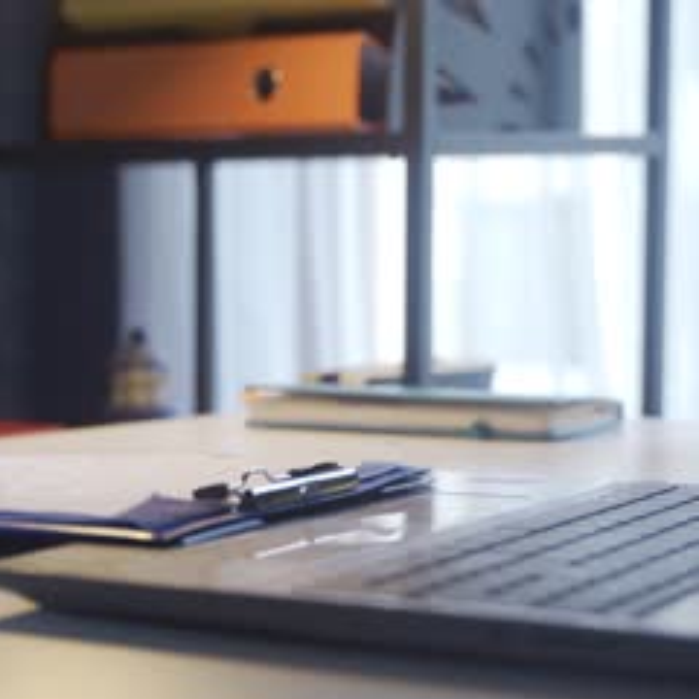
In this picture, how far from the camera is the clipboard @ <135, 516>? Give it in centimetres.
Around 115 cm

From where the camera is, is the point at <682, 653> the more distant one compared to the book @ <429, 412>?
No

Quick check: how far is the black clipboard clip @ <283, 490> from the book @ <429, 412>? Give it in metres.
Around 0.63 m

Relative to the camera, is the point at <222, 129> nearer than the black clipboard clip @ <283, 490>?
No

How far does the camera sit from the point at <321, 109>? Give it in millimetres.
Around 2617 mm

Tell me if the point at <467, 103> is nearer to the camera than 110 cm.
No

